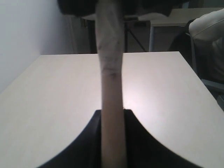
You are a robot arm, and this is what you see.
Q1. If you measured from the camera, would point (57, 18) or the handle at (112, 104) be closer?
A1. the handle at (112, 104)

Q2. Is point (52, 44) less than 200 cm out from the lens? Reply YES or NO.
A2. YES

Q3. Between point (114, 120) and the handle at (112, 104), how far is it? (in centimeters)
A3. 0.8 cm

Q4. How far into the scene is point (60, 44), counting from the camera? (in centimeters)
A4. 115.4 cm

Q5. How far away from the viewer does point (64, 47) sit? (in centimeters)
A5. 123.1 cm

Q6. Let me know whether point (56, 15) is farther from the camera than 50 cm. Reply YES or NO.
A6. YES

